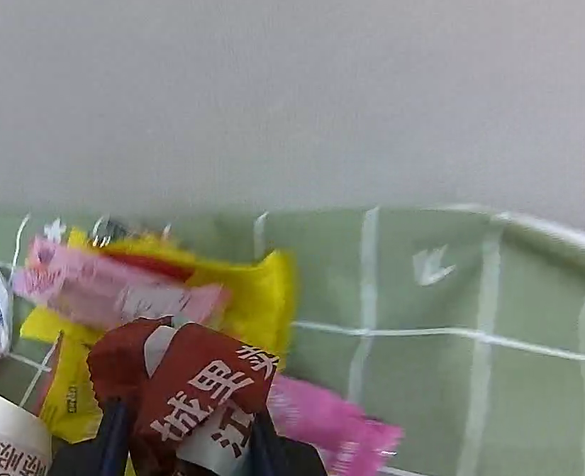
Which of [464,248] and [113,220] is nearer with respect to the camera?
[464,248]

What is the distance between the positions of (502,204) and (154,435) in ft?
0.477

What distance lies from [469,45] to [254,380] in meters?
0.121

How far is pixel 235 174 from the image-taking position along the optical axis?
18.3 centimetres

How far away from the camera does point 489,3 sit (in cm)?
11.3

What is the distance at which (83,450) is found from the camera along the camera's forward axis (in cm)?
8.2

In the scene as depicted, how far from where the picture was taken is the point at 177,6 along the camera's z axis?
0.135 m

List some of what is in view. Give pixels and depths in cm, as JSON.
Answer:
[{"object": "green checked cloth", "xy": [503, 405], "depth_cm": 12.8}, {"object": "crumpled dark-red wrapper", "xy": [184, 441], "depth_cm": 9.4}]

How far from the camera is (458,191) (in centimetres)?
16.0

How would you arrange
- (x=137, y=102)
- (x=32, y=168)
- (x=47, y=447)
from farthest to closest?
(x=32, y=168), (x=137, y=102), (x=47, y=447)

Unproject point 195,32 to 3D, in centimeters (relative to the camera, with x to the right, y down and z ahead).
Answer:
(-3.0, -7.4, 14.1)

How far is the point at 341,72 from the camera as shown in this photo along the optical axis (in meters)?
0.142

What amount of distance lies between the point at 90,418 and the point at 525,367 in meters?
0.158

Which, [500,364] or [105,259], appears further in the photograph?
[105,259]

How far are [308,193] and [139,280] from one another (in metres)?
0.077

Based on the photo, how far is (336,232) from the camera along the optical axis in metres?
0.171

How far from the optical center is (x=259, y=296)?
0.166 metres

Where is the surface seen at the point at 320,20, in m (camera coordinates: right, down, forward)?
(0.013, -0.070, 0.131)
